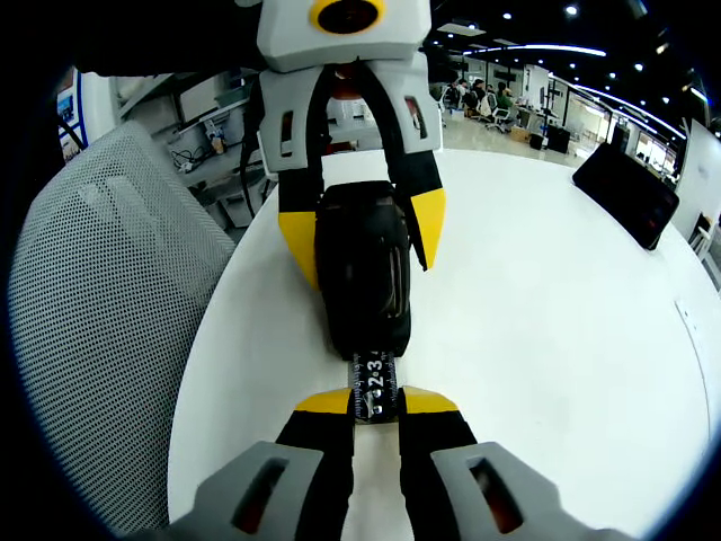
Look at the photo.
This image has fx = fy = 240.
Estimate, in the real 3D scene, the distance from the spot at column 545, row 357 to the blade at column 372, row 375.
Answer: 12.0cm
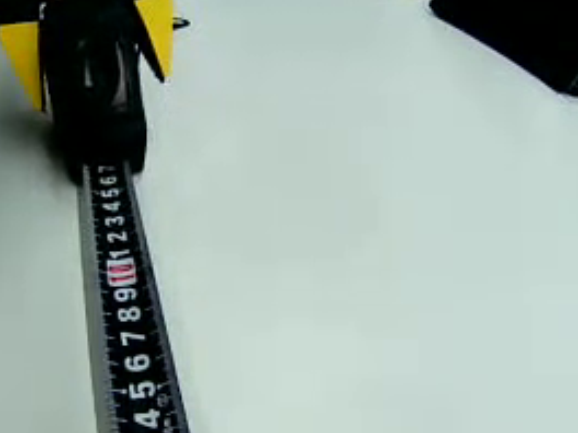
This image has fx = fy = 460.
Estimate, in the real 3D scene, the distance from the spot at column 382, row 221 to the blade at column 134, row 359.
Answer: 13.6cm
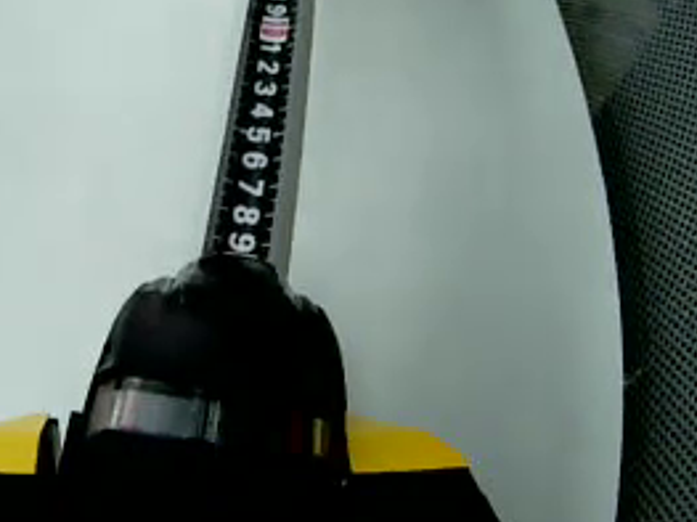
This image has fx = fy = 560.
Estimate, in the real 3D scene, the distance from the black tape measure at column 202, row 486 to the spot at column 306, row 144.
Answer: 14.4cm
